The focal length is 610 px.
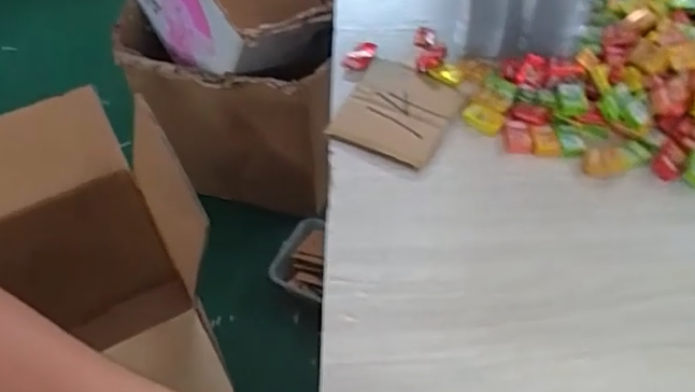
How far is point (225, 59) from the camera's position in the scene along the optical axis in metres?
1.032

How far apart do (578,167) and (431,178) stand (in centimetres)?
10.1

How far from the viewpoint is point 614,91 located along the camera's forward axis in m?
0.435

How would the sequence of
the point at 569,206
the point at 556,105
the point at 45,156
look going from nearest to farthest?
the point at 569,206 → the point at 556,105 → the point at 45,156

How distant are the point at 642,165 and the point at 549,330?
0.496 ft

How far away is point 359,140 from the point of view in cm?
44.5

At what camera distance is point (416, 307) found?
0.359 metres

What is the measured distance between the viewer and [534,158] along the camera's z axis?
1.419 feet

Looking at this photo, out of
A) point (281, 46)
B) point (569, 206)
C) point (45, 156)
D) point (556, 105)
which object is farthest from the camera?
point (281, 46)

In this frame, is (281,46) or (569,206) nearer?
(569,206)

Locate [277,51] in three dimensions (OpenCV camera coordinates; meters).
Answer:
(-0.123, -0.252, 1.062)

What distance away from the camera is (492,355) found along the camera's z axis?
338mm

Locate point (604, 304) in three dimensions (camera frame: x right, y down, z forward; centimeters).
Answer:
(15.1, 6.4, 35.8)

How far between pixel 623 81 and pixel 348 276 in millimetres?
245

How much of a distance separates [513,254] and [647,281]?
0.259ft

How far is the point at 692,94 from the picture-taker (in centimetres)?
42.9

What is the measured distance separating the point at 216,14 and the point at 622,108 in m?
0.680

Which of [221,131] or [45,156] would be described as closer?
[45,156]

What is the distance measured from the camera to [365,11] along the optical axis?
55.7cm

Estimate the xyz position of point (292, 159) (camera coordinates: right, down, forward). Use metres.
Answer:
(-0.105, -0.069, 1.158)

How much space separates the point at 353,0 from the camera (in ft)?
1.868

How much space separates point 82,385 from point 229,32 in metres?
0.735
